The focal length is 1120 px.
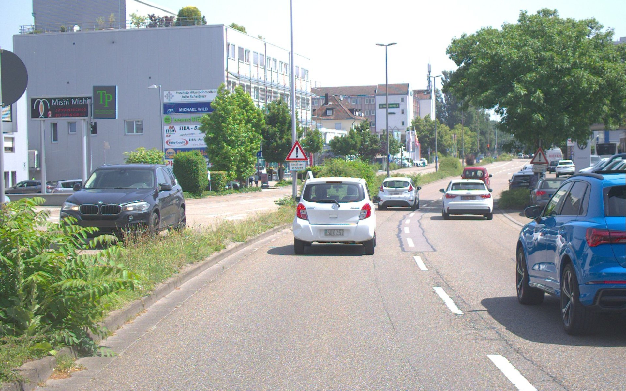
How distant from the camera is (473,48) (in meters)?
55.5

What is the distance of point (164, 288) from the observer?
13759 mm

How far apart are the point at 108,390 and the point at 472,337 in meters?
4.02

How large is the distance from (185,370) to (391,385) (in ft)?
5.51

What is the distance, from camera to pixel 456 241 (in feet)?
84.6

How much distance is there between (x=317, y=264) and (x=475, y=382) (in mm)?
11142

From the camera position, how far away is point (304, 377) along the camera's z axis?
8.52 meters

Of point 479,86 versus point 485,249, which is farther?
point 479,86

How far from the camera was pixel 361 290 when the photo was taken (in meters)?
15.0

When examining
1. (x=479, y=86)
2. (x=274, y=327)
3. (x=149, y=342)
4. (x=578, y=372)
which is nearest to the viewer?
(x=578, y=372)

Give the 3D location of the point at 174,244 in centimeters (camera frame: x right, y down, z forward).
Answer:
(-226, 87, 1853)

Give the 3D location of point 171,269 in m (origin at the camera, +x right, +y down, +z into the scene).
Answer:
(-1.95, 1.08, 15.59)

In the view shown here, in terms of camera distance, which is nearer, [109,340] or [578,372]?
[578,372]

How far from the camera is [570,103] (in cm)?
4535

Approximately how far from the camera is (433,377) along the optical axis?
8.52 metres

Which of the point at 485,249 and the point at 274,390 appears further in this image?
the point at 485,249

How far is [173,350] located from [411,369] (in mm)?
2190

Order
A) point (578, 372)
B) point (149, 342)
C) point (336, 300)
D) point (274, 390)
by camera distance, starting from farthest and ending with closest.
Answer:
point (336, 300) → point (149, 342) → point (578, 372) → point (274, 390)

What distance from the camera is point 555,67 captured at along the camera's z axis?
4538 centimetres

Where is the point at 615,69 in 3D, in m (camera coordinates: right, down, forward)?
(12.48, -4.97, 45.86)

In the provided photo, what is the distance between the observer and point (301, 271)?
17994 millimetres

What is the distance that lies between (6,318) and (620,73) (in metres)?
39.5

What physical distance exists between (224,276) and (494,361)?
26.4 feet
